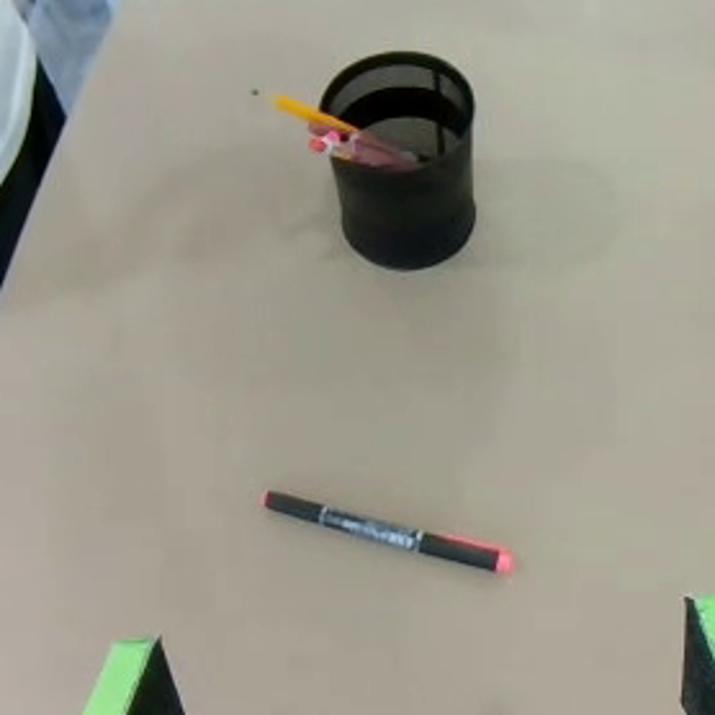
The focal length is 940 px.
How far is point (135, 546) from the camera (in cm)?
49.3
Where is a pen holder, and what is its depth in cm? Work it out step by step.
Location: (407, 219)
Edge pixels: (388, 56), (426, 266)
Span in the image = sqrt((426 - 388)^2 + (266 - 56)^2) = 213 px
True span ≈ 12.4 cm
Distance from the camera = focal length * true span / span in the image = 940 * 12.4 / 213 = 54.7 cm
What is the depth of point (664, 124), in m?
0.58
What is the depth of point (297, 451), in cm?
51.0
